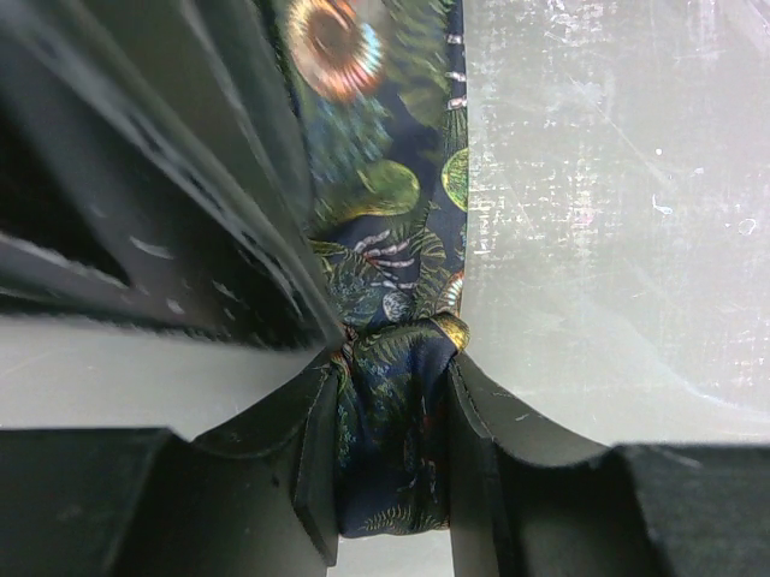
How far are you from the dark paisley fabric located at (388, 469)? Measure from the fingertips. Round it.
Answer:
4 centimetres.
